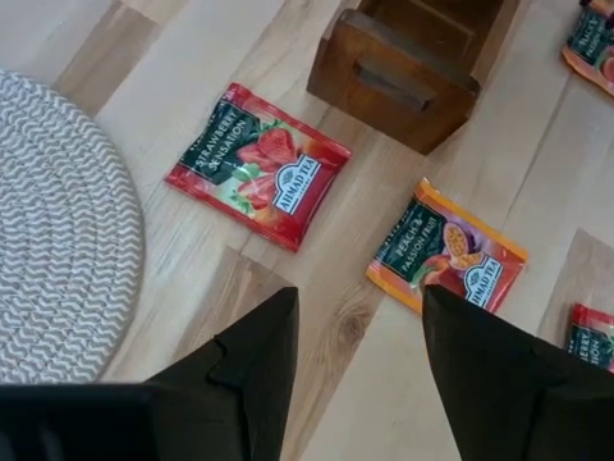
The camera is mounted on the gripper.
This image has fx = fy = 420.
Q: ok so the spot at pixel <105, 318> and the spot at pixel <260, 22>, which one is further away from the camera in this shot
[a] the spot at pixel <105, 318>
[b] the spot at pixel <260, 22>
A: [b] the spot at pixel <260, 22>
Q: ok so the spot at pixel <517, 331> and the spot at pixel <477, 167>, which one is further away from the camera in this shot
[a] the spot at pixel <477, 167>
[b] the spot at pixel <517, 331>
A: [a] the spot at pixel <477, 167>
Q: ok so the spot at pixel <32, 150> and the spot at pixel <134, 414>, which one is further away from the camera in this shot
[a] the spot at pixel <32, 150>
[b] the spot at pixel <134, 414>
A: [a] the spot at pixel <32, 150>
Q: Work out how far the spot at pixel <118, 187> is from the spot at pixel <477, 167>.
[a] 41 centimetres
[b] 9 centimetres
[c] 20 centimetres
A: [c] 20 centimetres
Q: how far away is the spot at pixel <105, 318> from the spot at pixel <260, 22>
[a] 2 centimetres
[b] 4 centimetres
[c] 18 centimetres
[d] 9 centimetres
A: [c] 18 centimetres
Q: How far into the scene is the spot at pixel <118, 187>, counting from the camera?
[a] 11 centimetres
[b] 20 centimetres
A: [b] 20 centimetres
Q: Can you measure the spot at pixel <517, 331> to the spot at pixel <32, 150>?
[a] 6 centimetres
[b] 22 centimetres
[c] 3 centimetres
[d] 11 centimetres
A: [b] 22 centimetres
